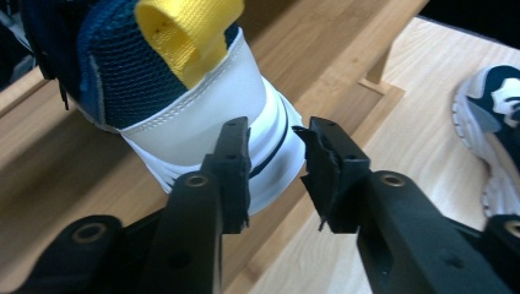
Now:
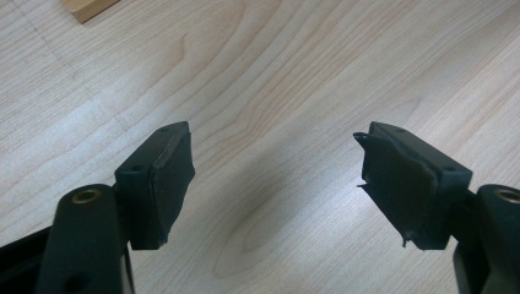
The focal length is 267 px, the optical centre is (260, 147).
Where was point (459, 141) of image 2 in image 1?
out of view
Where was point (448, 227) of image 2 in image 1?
on the gripper
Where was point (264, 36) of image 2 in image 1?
out of view
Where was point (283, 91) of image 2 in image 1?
out of view
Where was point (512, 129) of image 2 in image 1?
out of view
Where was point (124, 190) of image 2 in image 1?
on the gripper
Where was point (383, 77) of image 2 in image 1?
out of view
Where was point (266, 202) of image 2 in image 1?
out of view
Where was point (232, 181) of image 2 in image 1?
out of view
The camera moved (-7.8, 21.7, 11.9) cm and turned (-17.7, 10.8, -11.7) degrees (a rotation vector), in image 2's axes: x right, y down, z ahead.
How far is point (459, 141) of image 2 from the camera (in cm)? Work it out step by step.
In image 1: out of view, so can't triangulate
Depth by eye ≈ 17.8 cm
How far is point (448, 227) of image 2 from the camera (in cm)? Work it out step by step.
In image 1: it moves with the camera, so can't triangulate
Depth by eye ≈ 7.5 cm
